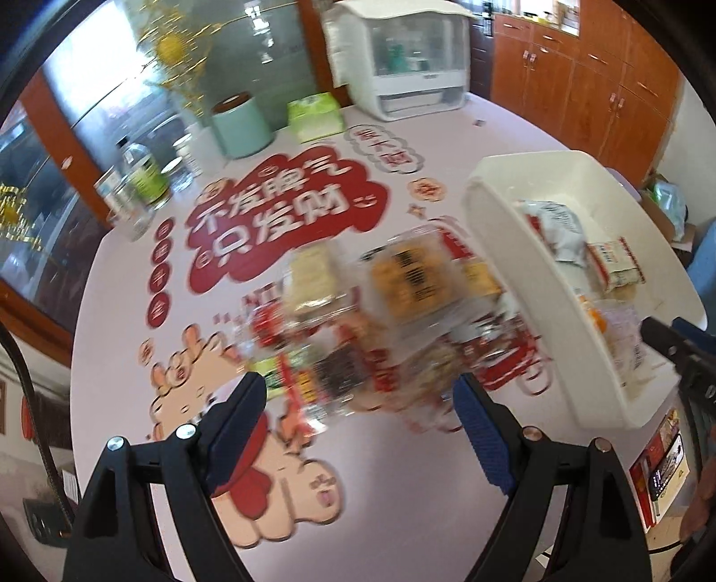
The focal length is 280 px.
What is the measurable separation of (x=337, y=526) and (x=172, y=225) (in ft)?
1.801

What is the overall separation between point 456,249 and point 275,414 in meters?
0.271

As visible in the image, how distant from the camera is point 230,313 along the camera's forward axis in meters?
0.312

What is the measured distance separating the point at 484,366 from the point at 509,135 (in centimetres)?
49.6

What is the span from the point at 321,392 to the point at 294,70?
2.279ft

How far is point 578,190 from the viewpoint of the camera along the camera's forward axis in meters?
0.306

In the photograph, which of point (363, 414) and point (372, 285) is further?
point (372, 285)

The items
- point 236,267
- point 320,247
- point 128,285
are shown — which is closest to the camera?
point 320,247

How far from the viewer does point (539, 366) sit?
0.747ft

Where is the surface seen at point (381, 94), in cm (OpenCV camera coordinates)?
(4.9, -40.6, 42.1)

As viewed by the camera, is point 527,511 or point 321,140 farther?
point 321,140

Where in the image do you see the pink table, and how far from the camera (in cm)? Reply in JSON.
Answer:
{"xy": [402, 514], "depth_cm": 18.6}

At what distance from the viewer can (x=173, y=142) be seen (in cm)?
45.1

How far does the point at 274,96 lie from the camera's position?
0.513m

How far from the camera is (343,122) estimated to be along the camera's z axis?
0.516m

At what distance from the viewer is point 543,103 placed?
1.161 m

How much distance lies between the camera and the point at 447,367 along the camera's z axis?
220mm

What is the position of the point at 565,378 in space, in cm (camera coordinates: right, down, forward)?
(20.6, 7.4, 20.6)
